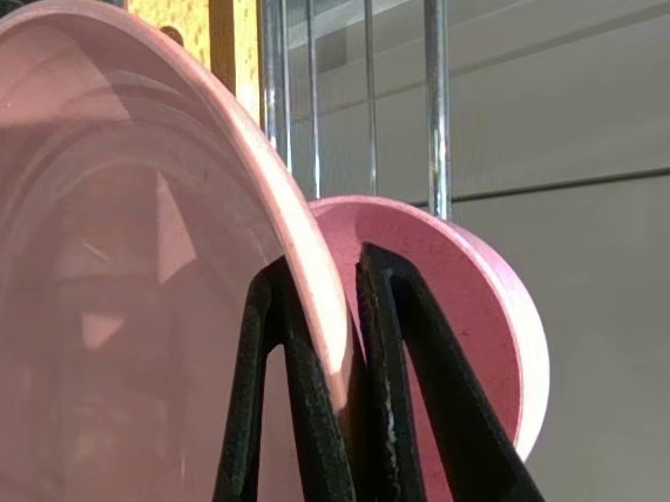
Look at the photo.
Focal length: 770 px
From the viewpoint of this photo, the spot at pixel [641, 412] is 13.9 inches away.
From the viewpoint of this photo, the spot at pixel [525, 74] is 16.3 inches away.
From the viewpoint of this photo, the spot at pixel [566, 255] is 15.3 inches away.
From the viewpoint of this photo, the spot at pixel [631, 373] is 14.2 inches away.
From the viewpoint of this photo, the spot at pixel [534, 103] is 16.1 inches away.
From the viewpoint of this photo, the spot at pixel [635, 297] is 14.2 inches away.
